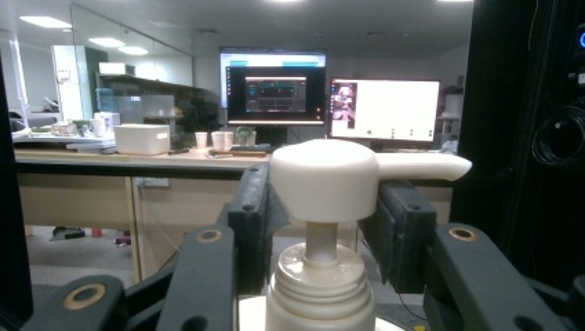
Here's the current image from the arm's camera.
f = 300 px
Answer this for the image: pixel (500, 243) closer to the camera than pixel (163, 69)? Write 1 for yes and 0 for no. 1
Answer this for the image: pixel (306, 133) closer to the camera than pixel (73, 64)? Write 1 for yes and 0 for no. 1
Answer this for the image: pixel (406, 117) closer to the camera than pixel (469, 80)? Write 1 for yes and 0 for no. 0
How far does pixel (484, 102) lie from the point of view of this shot? Reply in plain English. The camera is separated from pixel (484, 102) by 1.01m.
